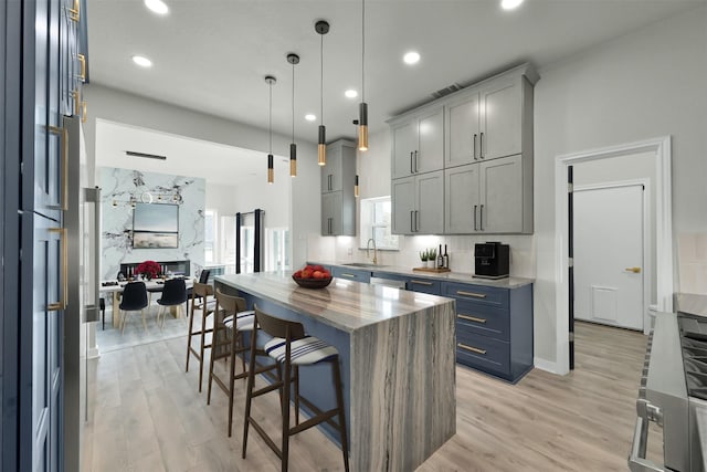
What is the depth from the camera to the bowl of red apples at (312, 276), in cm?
260.2
